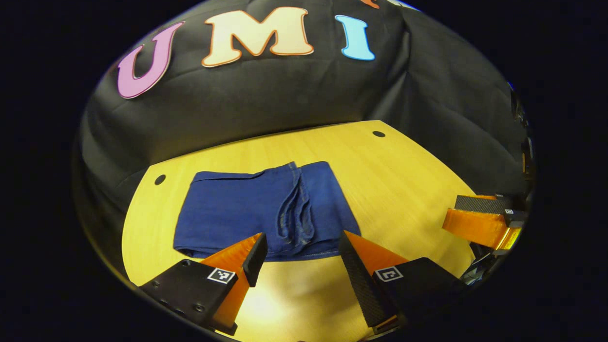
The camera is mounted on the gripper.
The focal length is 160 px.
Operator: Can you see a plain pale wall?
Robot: No
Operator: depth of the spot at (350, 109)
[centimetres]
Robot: 51.6
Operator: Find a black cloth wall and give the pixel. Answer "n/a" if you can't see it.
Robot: (263, 106)
